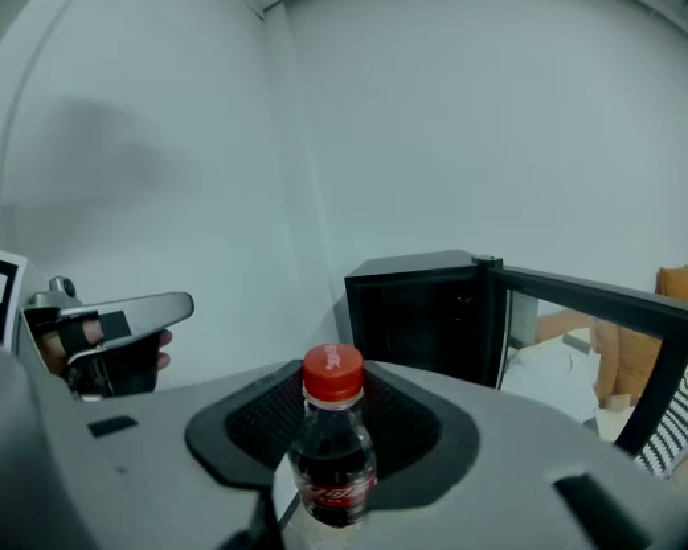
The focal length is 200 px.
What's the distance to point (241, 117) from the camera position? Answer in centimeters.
59.7 cm
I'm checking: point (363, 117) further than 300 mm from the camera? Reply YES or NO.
YES
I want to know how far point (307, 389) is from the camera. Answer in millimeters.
94 mm
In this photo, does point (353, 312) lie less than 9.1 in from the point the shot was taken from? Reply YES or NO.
NO
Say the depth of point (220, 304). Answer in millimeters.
515 mm
